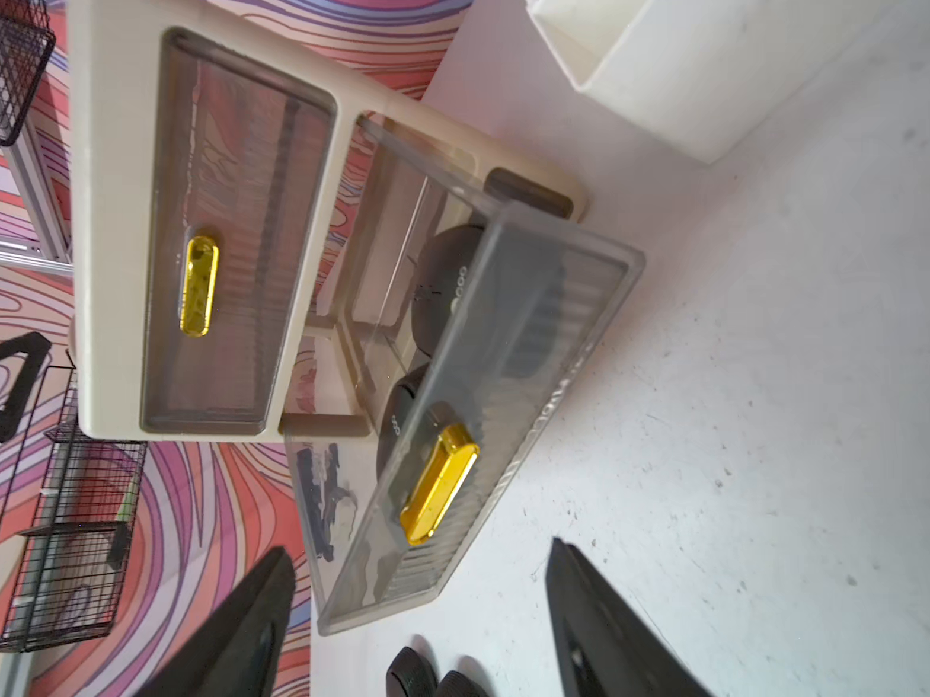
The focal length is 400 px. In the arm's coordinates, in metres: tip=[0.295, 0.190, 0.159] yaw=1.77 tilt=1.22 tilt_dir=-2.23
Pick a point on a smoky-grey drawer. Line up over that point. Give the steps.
Smoky-grey drawer: at (528, 381)
Spot straight below the gripper: (753, 537)
Error right in the image ≈ -0.009 m
Error up in the image ≈ 0.051 m
Image right, in the arm's axes = (cos(yaw), sin(yaw)) = (cos(1.77), sin(1.77)) = (-0.198, 0.980)
Image up, in the arm's axes = (-sin(yaw), cos(yaw)) = (-0.980, -0.198)
Move = error right * image right + error up * image up = -0.009 * (-0.198, 0.980) + 0.051 * (-0.980, -0.198) = (-0.048, -0.019) m
Goal = tip + move = (0.295, 0.190) + (-0.048, -0.019) = (0.247, 0.171) m
Distance to move = sqrt((-0.048)^2 + (-0.019)^2) = 0.052 m
Already lined up (within 0.02 m)? 0.052 >= 0.02, so no
